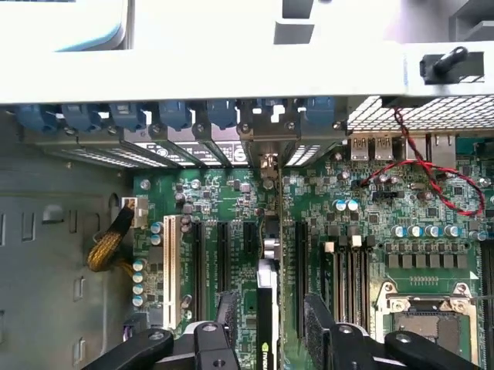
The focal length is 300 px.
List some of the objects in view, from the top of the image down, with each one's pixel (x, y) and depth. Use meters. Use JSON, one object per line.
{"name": "blue plastic clip", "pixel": [320, 111], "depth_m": 0.123}
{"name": "blue plastic clip", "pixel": [222, 113], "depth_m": 0.125}
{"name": "blue plastic clip", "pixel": [130, 116], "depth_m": 0.128}
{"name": "blue plastic clip", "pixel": [177, 116], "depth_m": 0.127}
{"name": "blue plastic clip", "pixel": [81, 117], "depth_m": 0.127}
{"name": "blue plastic clip", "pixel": [39, 118], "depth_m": 0.128}
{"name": "green motherboard", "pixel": [387, 255], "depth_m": 0.236}

